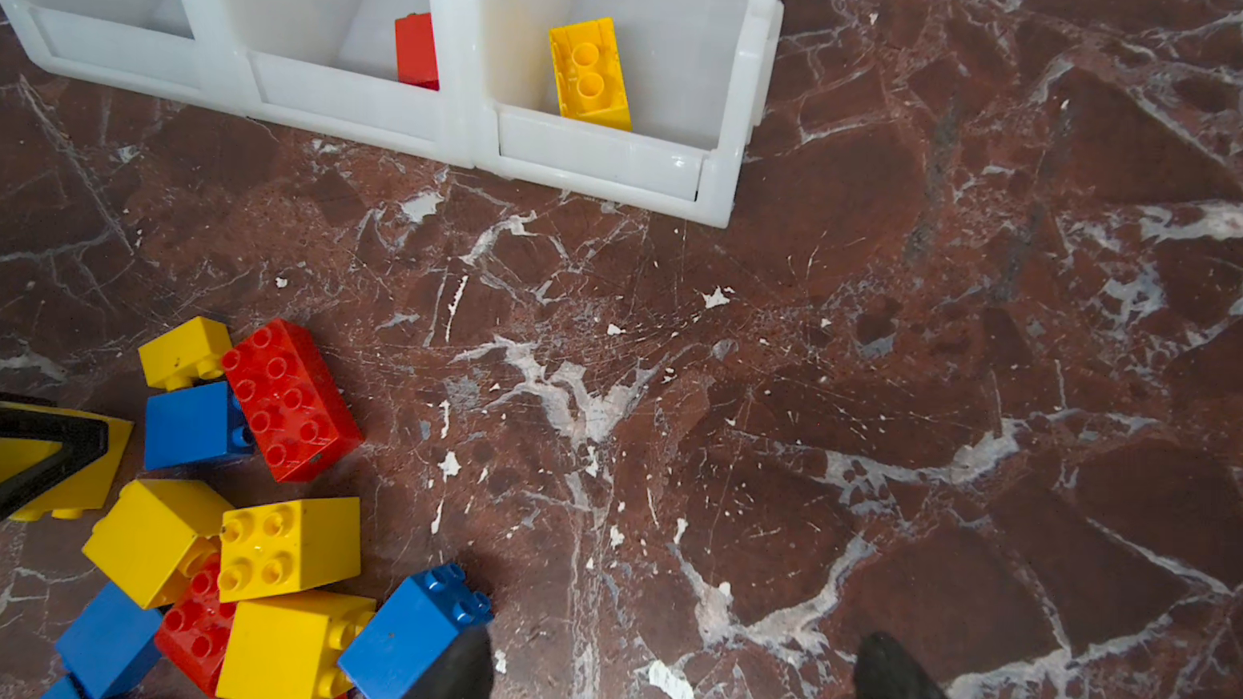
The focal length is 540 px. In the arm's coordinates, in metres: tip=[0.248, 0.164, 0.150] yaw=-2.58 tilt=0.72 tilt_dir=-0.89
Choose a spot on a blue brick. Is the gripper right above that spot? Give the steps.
Blue brick: at (432, 608)
Going straight down, the gripper lands at: (695, 559)
Gap right in the picture ~ -0.098 m
Gap up in the picture ~ -0.014 m
Picture right, in the arm's axes = (cos(yaw), sin(yaw)) = (cos(-2.58), sin(-2.58)) = (-0.846, -0.533)
Picture up, in the arm's axes = (-sin(yaw), cos(yaw)) = (0.533, -0.846)
Move = gap right * picture right + gap up * picture up = -0.098 * (-0.846, -0.533) + (-0.014) * (0.533, -0.846) = (0.075, 0.064) m
Goal = tip + move = (0.248, 0.164) + (0.075, 0.064) = (0.323, 0.228) m
Distance to move = sqrt(0.075**2 + 0.064**2) = 0.099 m
Lined up (within 0.02 m)? 0.099 >= 0.02, so no
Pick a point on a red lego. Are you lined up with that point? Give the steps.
Red lego: at (303, 428)
Going straight down, the gripper lands at: (695, 559)
Gap right in the picture ~ -0.167 m
Gap up in the picture ~ 0.051 m
Picture right, in the arm's axes = (cos(yaw), sin(yaw)) = (cos(-2.58), sin(-2.58)) = (-0.846, -0.533)
Picture up, in the arm's axes = (-sin(yaw), cos(yaw)) = (0.533, -0.846)
Move = gap right * picture right + gap up * picture up = -0.167 * (-0.846, -0.533) + 0.051 * (0.533, -0.846) = (0.168, 0.046) m
Goal = tip + move = (0.248, 0.164) + (0.168, 0.046) = (0.416, 0.210) m
Distance to move = sqrt(0.168**2 + 0.046**2) = 0.174 m
Lined up (within 0.02 m)? 0.174 >= 0.02, so no
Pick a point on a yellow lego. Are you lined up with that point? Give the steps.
Yellow lego: at (586, 61)
Going straight down, the gripper lands at: (695, 559)
Gap right in the picture ~ -0.048 m
Gap up in the picture ~ 0.215 m
Picture right, in the arm's axes = (cos(yaw), sin(yaw)) = (cos(-2.58), sin(-2.58)) = (-0.846, -0.533)
Picture up, in the arm's axes = (-sin(yaw), cos(yaw)) = (0.533, -0.846)
Move = gap right * picture right + gap up * picture up = -0.048 * (-0.846, -0.533) + 0.215 * (0.533, -0.846) = (0.155, -0.156) m
Goal = tip + move = (0.248, 0.164) + (0.155, -0.156) = (0.403, 0.008) m
Distance to move = sqrt(0.155**2 + (-0.156)**2) = 0.220 m
Lined up (within 0.02 m)? 0.220 >= 0.02, so no
